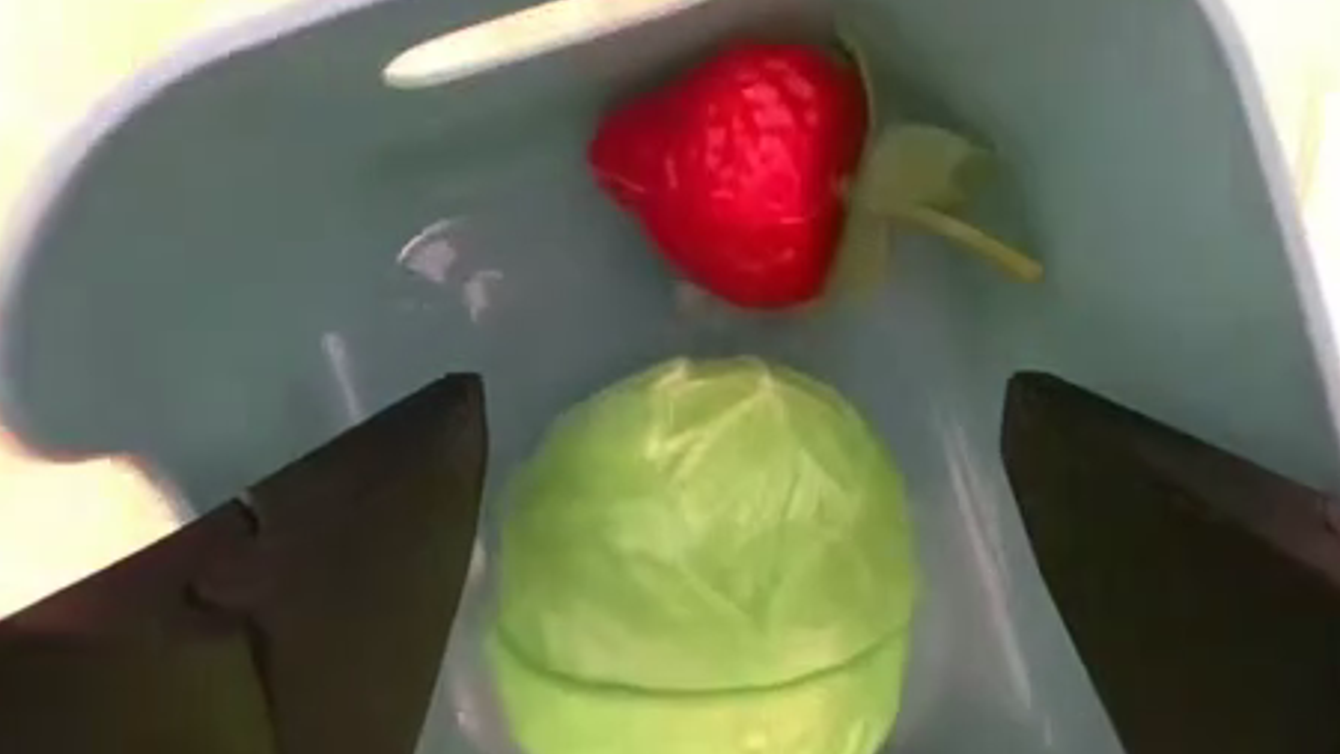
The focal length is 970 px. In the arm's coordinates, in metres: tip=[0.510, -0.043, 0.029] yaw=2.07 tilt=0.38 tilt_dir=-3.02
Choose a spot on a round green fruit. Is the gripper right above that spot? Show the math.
Round green fruit: pixel (704, 531)
Going straight down, the gripper lands at: (755, 425)
Error right in the picture ≈ -0.009 m
Error up in the picture ≈ -0.008 m
Picture right, in the arm's axes = (cos(yaw), sin(yaw)) = (cos(2.07), sin(2.07)) = (-0.479, 0.878)
Picture up, in the arm's axes = (-sin(yaw), cos(yaw)) = (-0.878, -0.479)
Move = error right × picture right + error up × picture up = -0.009 × (-0.479, 0.878) + (-0.008) × (-0.878, -0.479) = (0.011, -0.004) m
New position = tip + move = (0.510, -0.043) + (0.011, -0.004) = (0.521, -0.047) m
Length of the move = √(0.011² + (-0.004)²) = 0.012 m
Lined up (within 0.02 m)? 0.012 < 0.02, so yes
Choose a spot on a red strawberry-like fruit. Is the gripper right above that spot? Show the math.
Red strawberry-like fruit: pixel (734, 171)
Going straight down, the gripper lands at: (755, 425)
Error right in the picture ≈ -0.003 m
Error up in the picture ≈ 0.029 m
Picture right, in the arm's axes = (cos(yaw), sin(yaw)) = (cos(2.07), sin(2.07)) = (-0.479, 0.878)
Picture up, in the arm's axes = (-sin(yaw), cos(yaw)) = (-0.878, -0.479)
Move = error right × picture right + error up × picture up = -0.003 × (-0.479, 0.878) + 0.029 × (-0.878, -0.479) = (-0.024, -0.017) m
New position = tip + move = (0.510, -0.043) + (-0.024, -0.017) = (0.486, -0.060) m
Length of the move = √((-0.024)² + (-0.017)²) = 0.029 m
Lined up (within 0.02 m)? 0.029 ≥ 0.02, so no
